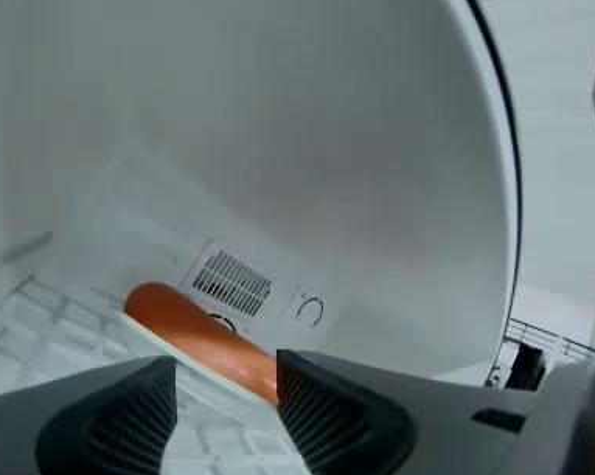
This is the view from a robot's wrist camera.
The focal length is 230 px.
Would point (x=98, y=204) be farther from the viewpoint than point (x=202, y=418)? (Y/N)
N
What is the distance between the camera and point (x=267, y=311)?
26.3 centimetres
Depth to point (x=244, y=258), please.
23.2 centimetres
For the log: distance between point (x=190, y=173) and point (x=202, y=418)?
29.1 centimetres
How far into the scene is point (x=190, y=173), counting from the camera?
18.0 centimetres
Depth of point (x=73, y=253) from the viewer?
13.1 centimetres
